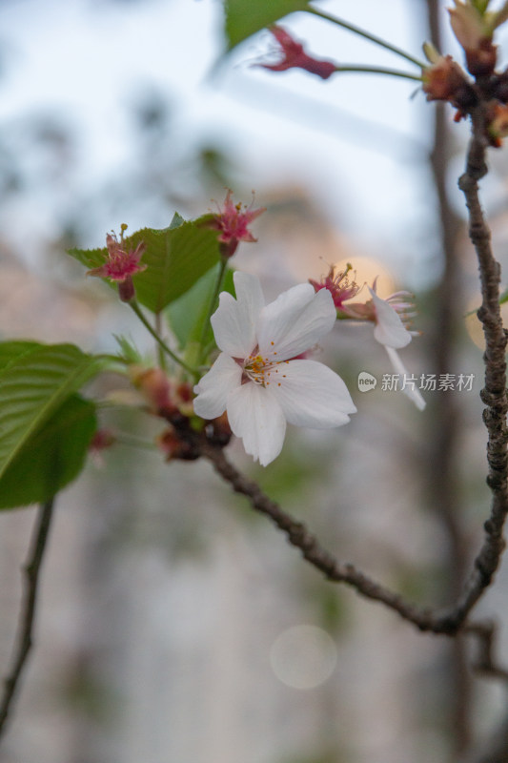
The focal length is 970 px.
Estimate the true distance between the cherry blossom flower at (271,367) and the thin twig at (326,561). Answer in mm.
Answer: 47 mm
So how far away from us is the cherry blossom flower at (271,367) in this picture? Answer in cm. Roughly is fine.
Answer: 19 cm
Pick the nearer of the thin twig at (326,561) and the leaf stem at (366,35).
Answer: the leaf stem
